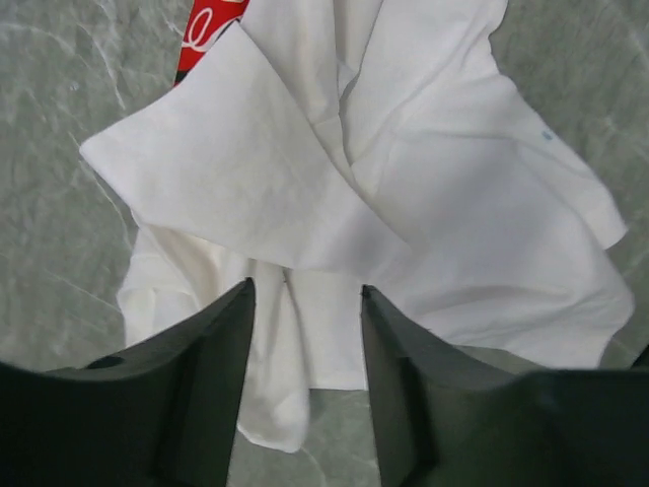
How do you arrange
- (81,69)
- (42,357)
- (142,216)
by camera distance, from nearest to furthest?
(142,216) < (81,69) < (42,357)

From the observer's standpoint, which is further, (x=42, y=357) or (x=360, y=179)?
(x=42, y=357)

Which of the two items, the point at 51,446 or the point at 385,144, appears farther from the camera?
the point at 385,144

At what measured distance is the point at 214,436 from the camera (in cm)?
9.8

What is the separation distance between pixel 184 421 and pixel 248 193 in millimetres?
170

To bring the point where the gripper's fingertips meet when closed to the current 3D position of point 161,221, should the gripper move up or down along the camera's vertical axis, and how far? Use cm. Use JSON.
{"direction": "up", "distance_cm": 3.2}

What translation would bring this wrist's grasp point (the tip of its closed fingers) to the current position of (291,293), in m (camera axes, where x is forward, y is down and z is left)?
(0.134, 0.016, 0.017)

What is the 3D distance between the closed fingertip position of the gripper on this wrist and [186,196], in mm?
117

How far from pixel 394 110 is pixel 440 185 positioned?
0.057 meters

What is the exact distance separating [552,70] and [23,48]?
36.7 centimetres

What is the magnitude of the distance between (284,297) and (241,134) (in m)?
0.117

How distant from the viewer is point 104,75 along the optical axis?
0.283m

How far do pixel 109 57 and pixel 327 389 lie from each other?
0.285 m

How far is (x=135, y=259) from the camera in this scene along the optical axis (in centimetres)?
29.3

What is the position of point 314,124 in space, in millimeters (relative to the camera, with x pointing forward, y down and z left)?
(258, -79, 5)

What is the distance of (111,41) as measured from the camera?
0.918 feet

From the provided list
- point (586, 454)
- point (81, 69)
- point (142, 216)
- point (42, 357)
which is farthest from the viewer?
point (42, 357)

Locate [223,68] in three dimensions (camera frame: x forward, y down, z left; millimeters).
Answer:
(222, -100, 56)

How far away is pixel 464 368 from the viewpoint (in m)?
0.075

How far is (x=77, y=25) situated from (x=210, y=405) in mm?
311

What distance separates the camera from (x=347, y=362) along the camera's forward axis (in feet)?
0.924

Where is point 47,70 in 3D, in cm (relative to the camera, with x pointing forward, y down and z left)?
(29.0, -13.0, 20.4)

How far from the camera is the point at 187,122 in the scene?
22.9cm

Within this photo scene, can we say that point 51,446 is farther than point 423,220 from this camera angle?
No

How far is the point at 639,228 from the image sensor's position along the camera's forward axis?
0.800 feet

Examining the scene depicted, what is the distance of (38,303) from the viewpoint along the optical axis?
0.315 m

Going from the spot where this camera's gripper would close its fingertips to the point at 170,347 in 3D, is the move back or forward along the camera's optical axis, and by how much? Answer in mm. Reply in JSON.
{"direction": "back", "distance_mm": 65}
